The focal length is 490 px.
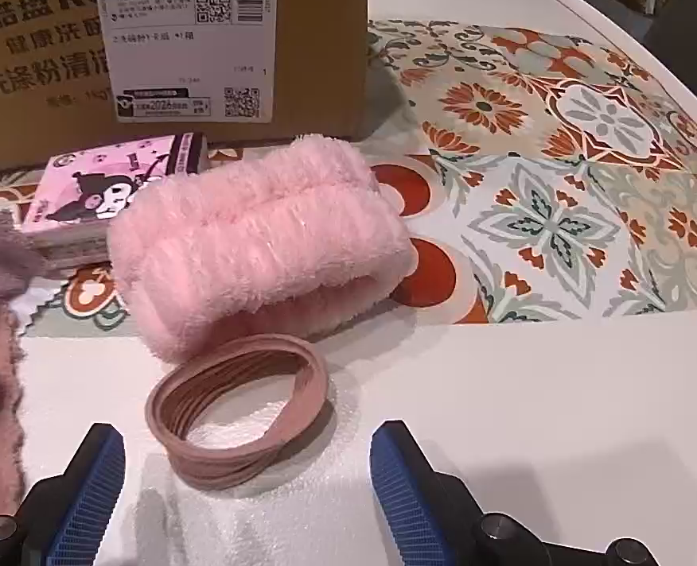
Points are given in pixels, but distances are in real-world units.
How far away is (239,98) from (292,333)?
0.120 meters

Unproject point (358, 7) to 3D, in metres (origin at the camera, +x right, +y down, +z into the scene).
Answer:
(0.009, -0.111, 0.178)

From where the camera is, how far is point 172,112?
205mm

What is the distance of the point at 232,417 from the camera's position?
0.467 feet

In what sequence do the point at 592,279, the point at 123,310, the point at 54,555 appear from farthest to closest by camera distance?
the point at 592,279 → the point at 123,310 → the point at 54,555

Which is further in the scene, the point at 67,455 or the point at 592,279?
the point at 592,279

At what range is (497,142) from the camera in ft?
0.796

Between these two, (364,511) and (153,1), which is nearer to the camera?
(364,511)

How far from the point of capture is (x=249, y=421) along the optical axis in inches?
5.60

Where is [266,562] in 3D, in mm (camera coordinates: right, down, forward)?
(-19, 75, 116)

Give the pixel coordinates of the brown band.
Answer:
(239, 408)

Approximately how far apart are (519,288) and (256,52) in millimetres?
142

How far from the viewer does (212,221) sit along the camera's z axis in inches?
5.13

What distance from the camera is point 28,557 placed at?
58 mm

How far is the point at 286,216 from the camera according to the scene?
0.439ft

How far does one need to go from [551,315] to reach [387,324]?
0.064 metres

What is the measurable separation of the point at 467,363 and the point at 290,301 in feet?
0.214

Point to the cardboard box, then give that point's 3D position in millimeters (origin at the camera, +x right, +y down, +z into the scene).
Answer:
(120,17), at (-87, -111, 164)

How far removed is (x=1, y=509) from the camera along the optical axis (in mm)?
109
